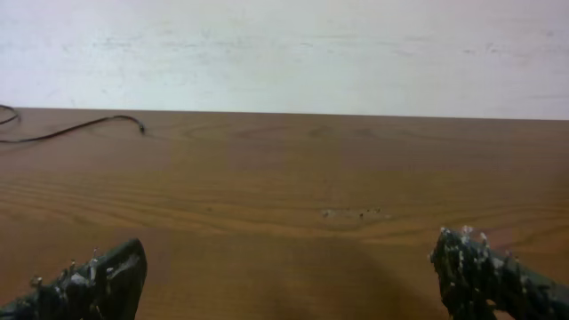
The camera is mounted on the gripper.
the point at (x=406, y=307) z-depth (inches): 10.0
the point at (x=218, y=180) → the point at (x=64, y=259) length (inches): 7.6
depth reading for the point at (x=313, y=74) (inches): 22.6
